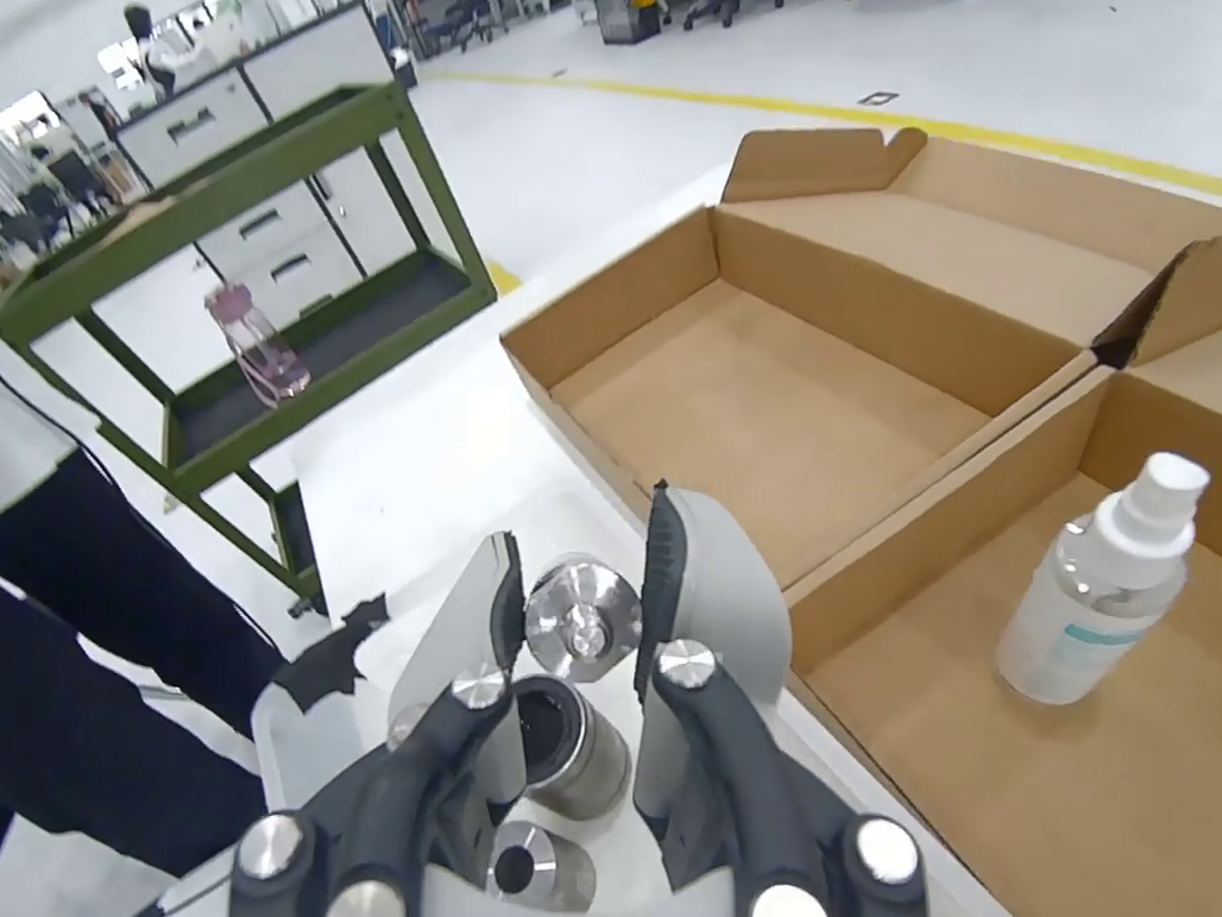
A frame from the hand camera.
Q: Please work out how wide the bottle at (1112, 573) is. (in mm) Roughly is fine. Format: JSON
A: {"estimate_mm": 38}
